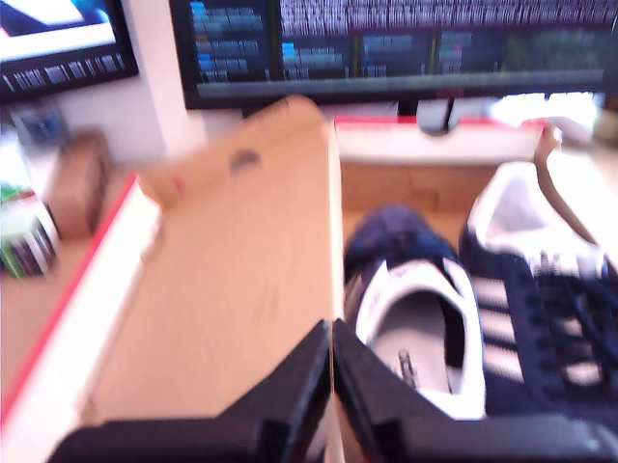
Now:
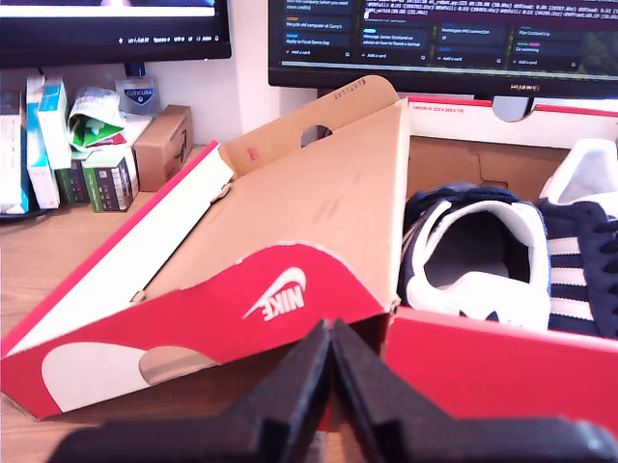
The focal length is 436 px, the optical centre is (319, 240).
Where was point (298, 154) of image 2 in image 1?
[229, 189]
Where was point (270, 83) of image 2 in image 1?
[189, 107]
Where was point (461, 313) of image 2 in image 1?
hidden
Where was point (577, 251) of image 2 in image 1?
[505, 298]
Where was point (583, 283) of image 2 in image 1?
[512, 336]
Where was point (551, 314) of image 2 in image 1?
[485, 363]
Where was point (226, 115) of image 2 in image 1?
[143, 128]
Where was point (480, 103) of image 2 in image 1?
[405, 120]
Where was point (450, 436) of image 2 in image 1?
on the gripper
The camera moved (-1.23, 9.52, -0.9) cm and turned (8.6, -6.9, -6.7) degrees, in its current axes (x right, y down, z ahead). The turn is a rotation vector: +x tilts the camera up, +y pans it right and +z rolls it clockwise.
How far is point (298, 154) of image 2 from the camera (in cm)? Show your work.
In image 1: (229, 189)
Lens distortion: small
With the camera's turn undone = (229, 189) rotated by (-8.6, 6.9, 6.7) degrees = (286, 248)
Shift in y = 248 − 154 = 94 px
Pixels from centre = 248 − 240 = 8 px
Depth = (focal length × move down − pixels from centre × move ahead) / shift = (436 × 9.52 − 8 × (-0.9)) / 94 = (4150.72 − (-7.2)) / 94 = 4157.92 / 94 = 44.2 cm
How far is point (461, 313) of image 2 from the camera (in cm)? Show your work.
In image 1: hidden, so can't triangulate
Estimated depth ≈ 20.5 cm
